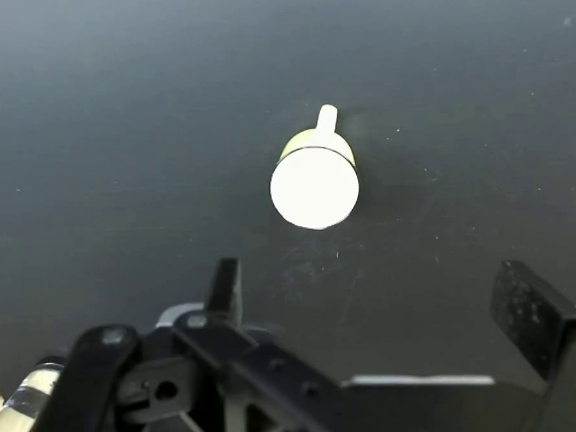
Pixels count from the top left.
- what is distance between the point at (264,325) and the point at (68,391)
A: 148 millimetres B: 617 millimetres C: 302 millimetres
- B
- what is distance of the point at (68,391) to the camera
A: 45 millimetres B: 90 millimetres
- B
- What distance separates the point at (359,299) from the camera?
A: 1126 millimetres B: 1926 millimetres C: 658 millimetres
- C
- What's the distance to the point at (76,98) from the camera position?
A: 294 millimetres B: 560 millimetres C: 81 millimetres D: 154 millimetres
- B
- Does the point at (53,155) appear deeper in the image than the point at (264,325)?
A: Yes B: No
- B
